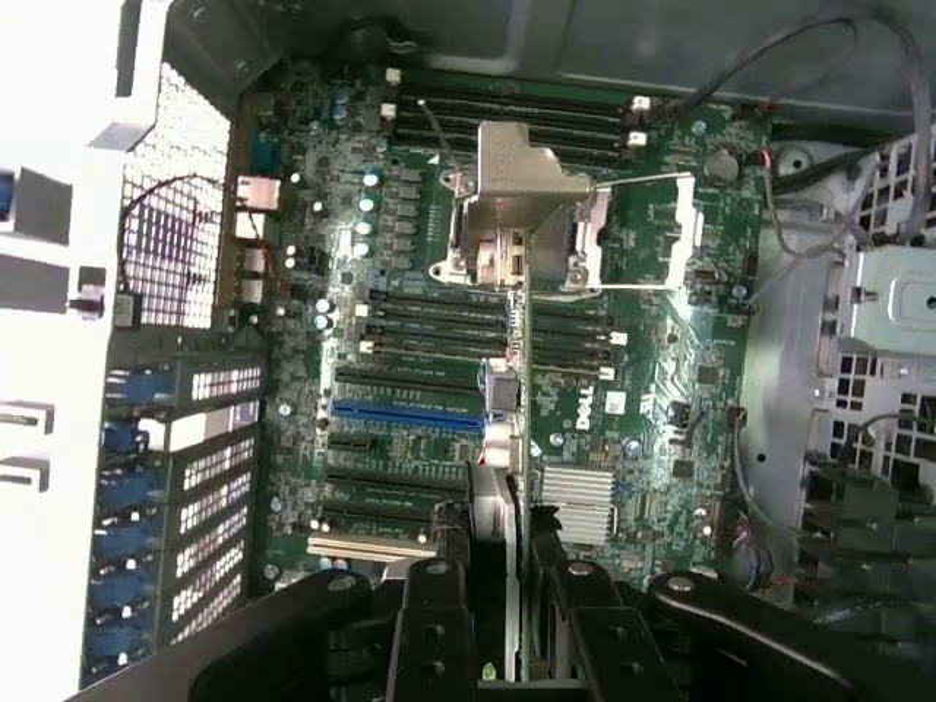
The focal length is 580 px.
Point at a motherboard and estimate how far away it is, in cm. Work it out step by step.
Pixel: (382, 417)
Edge pixels: (248, 319), (743, 354)
Size in pixels = √((743 - 248)² + (354 - 319)²) = 496 px
Actual size ≈ 29.2 cm
Distance = focal length × actual size / size in pixels = 580 × 29.2 / 496 = 34.1 cm
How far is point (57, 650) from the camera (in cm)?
19.8
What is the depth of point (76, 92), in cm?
36.4
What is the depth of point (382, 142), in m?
0.335
